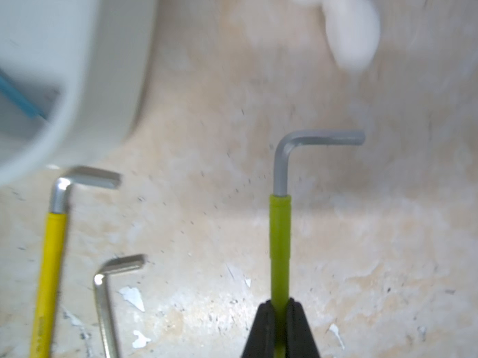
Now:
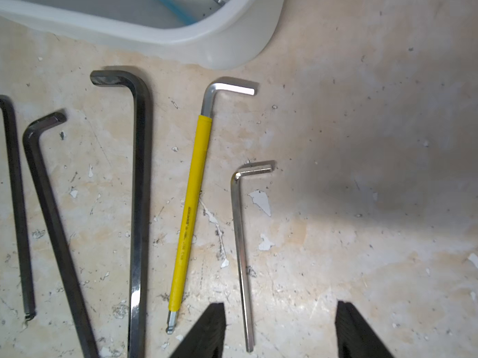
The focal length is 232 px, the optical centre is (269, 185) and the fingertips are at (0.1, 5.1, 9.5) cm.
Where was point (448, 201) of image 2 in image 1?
[311, 282]
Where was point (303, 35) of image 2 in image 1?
[169, 127]
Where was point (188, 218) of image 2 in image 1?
[40, 329]
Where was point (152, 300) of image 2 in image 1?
out of view
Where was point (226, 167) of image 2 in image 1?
[89, 264]
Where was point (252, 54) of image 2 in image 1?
[111, 144]
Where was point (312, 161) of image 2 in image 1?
[186, 252]
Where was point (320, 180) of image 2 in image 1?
[194, 270]
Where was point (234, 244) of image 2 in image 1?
[104, 345]
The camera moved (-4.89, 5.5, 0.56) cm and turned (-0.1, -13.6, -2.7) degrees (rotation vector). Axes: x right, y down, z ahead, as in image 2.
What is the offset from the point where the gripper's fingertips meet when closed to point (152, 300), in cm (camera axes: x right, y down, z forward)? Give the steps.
Match in image 1: out of view, so can't triangulate
Depth by eye ≈ 18.6 cm
Right of the camera ≈ -9.4 cm
Down from the camera ≈ 8.7 cm
Offset = (right, down, depth) - fingertips = (-9.4, 8.7, 18.6) - (0.1, 5.1, 9.5) = (-9.5, 3.6, 9.1) cm
Is that point where the fingertips would close? no
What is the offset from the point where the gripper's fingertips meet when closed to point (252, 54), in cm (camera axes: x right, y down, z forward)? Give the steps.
Match in image 1: (111, 144)
Lens distortion: small
Corrected for the turn = (111, 144) rotated by (0.1, 13.6, 2.7) degrees = (183, 143)
Disparity in y = 143 - 54 = 89 px
Pixels from centre = 143 - 185 = -42 px
Depth = (focal length × move down - pixels from centre × move ahead) / disparity = (232 × 5.5 - (-42) × 0.56) / 89 = (1276 - (-23.52)) / 89 = 1299.52 / 89 = 14.6 cm
Right of the camera ≈ -1.1 cm
Down from the camera ≈ -7.7 cm
Offset = (right, down, depth) - fingertips = (-1.1, -7.7, 14.6) - (0.1, 5.1, 9.5) = (-1.2, -12.8, 5.1) cm
Is that point where the fingertips would close? no
